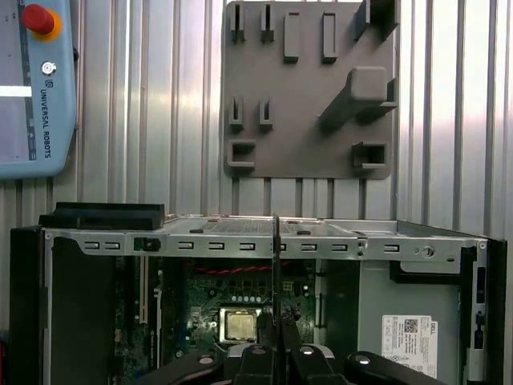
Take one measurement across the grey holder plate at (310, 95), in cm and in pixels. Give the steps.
Actual size ≈ 20.1 cm
Edge pixels: (224, 87), (397, 89)
Apparent size = √((397 − 224)² + (89 − 87)²) = 173 px
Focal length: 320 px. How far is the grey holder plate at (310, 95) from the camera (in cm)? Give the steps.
Depth = focal length × actual size ÷ apparent size = 320 × 20.1 ÷ 173 = 37.2 cm
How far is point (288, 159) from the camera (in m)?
0.39
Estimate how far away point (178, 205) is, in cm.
39.7
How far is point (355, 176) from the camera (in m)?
0.39
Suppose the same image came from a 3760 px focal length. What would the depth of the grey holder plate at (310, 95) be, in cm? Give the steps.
Depth = focal length × actual size ÷ apparent size = 3760 × 20.1 ÷ 173 = 436.9 cm
